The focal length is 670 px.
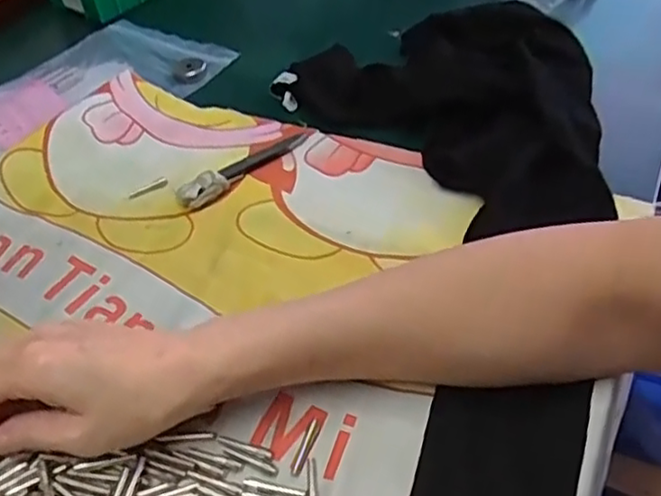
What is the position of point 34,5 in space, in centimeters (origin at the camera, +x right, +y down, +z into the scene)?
(-31.0, -25.3, 69.7)

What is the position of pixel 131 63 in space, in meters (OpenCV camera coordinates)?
(-0.178, -0.165, 0.597)

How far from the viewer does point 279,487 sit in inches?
12.11

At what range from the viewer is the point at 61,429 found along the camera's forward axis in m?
0.302

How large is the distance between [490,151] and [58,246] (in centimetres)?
28.7

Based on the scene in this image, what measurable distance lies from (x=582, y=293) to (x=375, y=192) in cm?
17.2

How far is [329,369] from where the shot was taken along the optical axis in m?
0.315

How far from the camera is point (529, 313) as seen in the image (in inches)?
12.01

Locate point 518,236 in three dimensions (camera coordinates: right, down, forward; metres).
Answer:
(0.091, -0.005, 0.328)

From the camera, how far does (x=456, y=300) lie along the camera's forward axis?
306 mm

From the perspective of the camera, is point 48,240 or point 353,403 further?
point 48,240

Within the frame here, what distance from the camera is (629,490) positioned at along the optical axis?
3.111 feet

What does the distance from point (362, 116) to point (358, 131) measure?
0.48 inches

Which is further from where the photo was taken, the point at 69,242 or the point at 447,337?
the point at 69,242

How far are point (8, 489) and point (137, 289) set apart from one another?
134 millimetres

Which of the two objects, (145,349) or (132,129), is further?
(132,129)

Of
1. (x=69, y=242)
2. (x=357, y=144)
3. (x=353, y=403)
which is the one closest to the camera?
(x=353, y=403)

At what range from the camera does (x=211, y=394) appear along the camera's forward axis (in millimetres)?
305

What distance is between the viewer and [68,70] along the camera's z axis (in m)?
0.584

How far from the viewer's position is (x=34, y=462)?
1.036 feet

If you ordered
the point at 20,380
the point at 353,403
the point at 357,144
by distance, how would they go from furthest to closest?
the point at 357,144, the point at 353,403, the point at 20,380

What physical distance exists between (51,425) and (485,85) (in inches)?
13.59

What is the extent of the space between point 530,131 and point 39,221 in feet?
1.088
